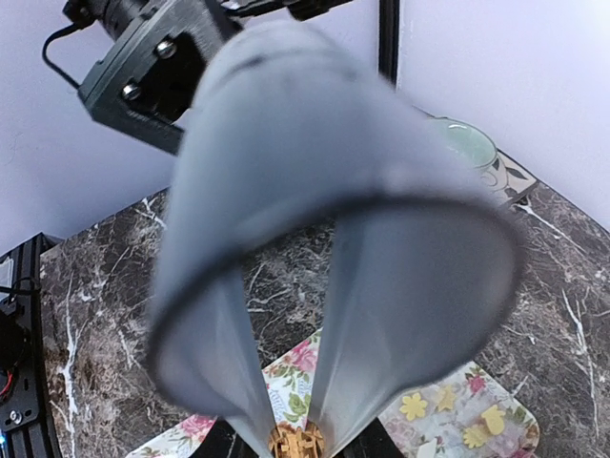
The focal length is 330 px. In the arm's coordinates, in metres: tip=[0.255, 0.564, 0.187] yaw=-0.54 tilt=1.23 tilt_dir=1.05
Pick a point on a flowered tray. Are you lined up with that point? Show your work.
Flowered tray: at (462, 415)
Spot straight below the gripper: (310, 451)
Gap right in the picture ≈ 0.126 m
Gap up in the picture ≈ 0.015 m
Picture right, in the arm's axes = (cos(yaw), sin(yaw)) = (cos(-0.54), sin(-0.54)) = (0.858, -0.514)
Picture up, in the arm's axes = (-sin(yaw), cos(yaw)) = (0.514, 0.858)
Move = gap right × picture right + gap up × picture up = 0.126 × (0.858, -0.514) + 0.015 × (0.514, 0.858) = (0.116, -0.052) m
Target = tip + move = (0.255, 0.564) + (0.116, -0.052) = (0.371, 0.512) m
Distance to move = √(0.116² + (-0.052)²) = 0.127 m
Lined up (within 0.02 m)? 0.127 ≥ 0.02, so no
